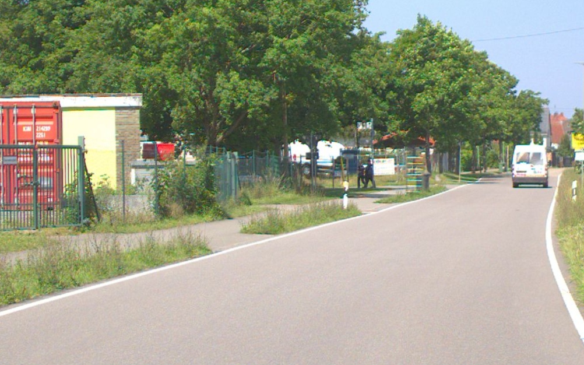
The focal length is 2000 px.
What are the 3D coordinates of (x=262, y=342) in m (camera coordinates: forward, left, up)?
(16.81, 0.25, -1.34)

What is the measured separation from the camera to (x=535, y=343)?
675 inches

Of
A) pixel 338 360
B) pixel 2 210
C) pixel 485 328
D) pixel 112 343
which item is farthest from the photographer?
pixel 2 210

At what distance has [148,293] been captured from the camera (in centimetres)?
2345

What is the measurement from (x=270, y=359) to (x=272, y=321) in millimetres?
3448

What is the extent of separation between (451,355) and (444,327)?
8.83ft

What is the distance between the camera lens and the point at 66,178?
4776 centimetres

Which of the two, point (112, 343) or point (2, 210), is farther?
point (2, 210)

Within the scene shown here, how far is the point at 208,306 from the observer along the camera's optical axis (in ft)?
69.9

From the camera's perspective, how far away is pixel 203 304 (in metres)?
21.6

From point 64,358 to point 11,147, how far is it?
32584mm

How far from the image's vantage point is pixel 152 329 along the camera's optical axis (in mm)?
18093

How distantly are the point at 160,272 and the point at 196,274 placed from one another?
66 cm

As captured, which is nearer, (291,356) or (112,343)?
(291,356)

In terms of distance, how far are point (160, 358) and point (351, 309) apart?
18.1 ft

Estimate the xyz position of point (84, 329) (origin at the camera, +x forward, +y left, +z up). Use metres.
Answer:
(18.08, 1.88, -1.32)

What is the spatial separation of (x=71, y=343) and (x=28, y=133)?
3137 cm

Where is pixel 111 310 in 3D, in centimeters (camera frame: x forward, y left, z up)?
(2053, 186, -131)

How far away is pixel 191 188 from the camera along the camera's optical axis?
53561 millimetres

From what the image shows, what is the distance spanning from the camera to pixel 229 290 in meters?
23.8

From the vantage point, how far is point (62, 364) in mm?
15022

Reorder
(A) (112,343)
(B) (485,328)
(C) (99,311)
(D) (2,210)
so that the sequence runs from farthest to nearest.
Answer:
(D) (2,210), (C) (99,311), (B) (485,328), (A) (112,343)

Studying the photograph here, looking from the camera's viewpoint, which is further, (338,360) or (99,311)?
(99,311)
